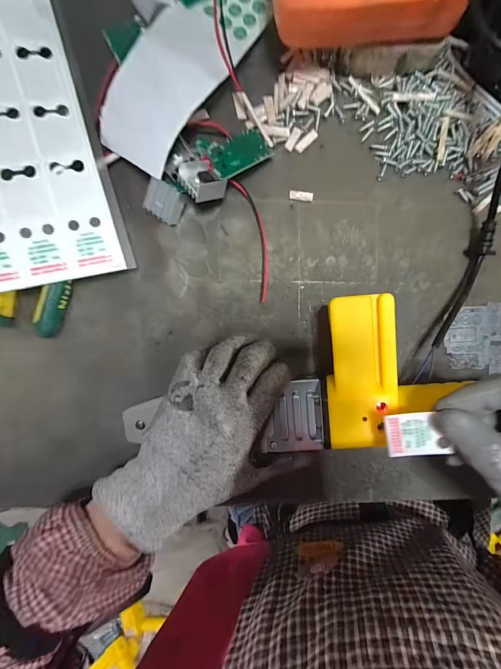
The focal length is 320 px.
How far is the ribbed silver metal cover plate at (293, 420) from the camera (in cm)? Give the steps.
Opposite edges: (293, 380), (293, 452)
True span ≈ 5.7 cm
Apparent span = 452 − 380 = 72 px
Distance = focal length × true span ÷ apparent span = 320 × 5.7 ÷ 72 = 25.3 cm
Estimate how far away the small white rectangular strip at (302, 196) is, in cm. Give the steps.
Opposite edges: (288, 194), (313, 198)
True span ≈ 2.1 cm
Apparent span = √((313 − 288)² + (198 − 194)²) = 25 px
Distance = focal length × true span ÷ apparent span = 320 × 2.1 ÷ 25 = 26.9 cm
